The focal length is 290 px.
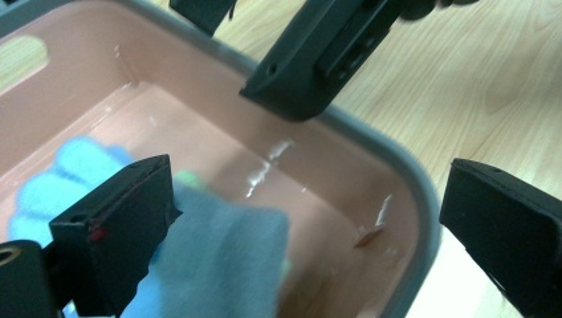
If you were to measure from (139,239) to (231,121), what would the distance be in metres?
0.156

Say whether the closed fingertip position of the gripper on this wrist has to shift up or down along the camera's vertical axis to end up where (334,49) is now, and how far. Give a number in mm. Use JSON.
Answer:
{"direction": "up", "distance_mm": 36}

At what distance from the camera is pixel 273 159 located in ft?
0.699

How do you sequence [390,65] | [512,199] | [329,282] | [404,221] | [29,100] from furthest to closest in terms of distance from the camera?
1. [390,65]
2. [29,100]
3. [329,282]
4. [404,221]
5. [512,199]

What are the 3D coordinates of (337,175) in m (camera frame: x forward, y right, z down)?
(0.168, 0.033, 0.009)

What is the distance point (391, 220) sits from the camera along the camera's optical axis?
142 millimetres

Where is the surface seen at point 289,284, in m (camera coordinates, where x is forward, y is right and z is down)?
(0.177, 0.005, 0.077)

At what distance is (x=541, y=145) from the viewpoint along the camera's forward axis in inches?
8.76

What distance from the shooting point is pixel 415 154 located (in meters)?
0.221

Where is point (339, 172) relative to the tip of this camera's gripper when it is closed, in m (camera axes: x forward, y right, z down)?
(0.050, 0.024, 0.000)

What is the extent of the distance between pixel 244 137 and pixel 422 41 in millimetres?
201

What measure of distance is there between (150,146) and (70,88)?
0.251ft

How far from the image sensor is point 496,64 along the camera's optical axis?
26.3 centimetres

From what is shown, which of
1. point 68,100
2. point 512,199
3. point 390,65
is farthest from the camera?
point 390,65

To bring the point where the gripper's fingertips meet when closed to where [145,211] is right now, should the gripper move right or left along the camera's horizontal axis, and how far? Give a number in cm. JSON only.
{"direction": "left", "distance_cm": 4.4}

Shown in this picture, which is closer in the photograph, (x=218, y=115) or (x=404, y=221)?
(x=404, y=221)

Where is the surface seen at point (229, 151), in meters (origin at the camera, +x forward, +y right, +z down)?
(0.223, -0.040, -0.006)

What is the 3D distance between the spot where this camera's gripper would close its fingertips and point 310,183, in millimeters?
89

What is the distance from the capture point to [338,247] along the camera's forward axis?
0.613ft

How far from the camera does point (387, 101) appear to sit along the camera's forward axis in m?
0.246

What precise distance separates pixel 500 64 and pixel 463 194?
25.5 centimetres

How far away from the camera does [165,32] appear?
0.593ft

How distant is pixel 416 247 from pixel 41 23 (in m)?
0.256

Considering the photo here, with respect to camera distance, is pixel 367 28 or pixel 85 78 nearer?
pixel 367 28

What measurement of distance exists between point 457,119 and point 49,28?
0.310m

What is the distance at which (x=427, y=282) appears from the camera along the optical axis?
7.03 inches

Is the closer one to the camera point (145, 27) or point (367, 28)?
point (367, 28)
